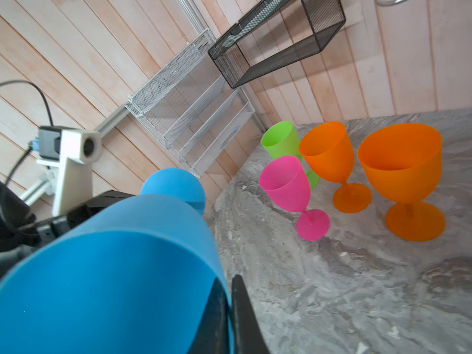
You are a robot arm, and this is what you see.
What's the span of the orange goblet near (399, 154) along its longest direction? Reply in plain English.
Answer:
Approximately 184 mm.
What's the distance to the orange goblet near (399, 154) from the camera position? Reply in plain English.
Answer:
Roughly 291 mm from the viewpoint.
